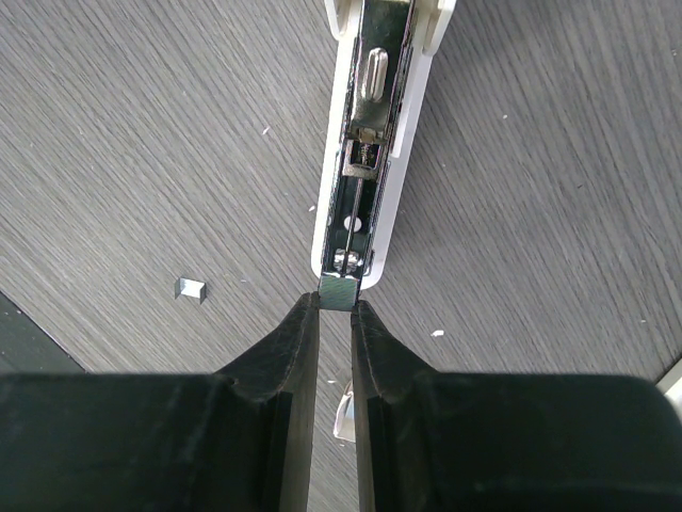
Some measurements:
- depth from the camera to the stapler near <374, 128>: 12 centimeters
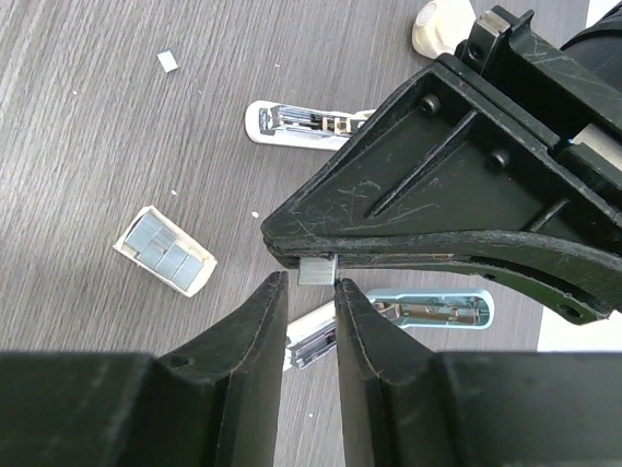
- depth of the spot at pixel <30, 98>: 23 centimeters
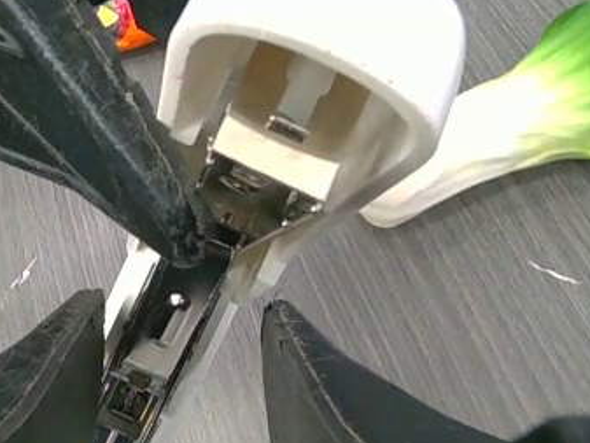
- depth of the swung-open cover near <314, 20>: 8 centimeters
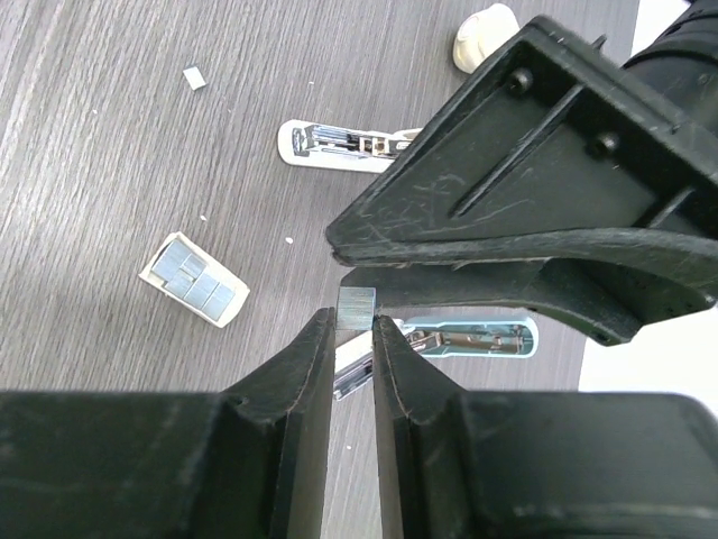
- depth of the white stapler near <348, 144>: 31 centimeters
